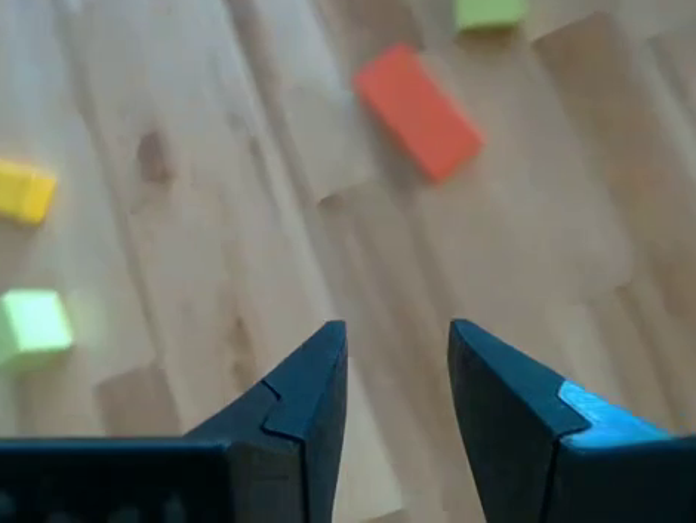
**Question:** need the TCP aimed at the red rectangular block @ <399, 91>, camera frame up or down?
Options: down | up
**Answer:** up

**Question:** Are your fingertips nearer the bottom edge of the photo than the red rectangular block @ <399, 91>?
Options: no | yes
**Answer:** yes

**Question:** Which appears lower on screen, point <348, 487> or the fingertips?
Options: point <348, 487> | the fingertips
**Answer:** point <348, 487>

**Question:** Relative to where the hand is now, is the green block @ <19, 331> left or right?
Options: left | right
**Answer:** left

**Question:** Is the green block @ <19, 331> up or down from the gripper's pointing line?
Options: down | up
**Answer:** down

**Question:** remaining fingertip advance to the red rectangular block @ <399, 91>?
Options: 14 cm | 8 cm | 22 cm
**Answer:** 14 cm

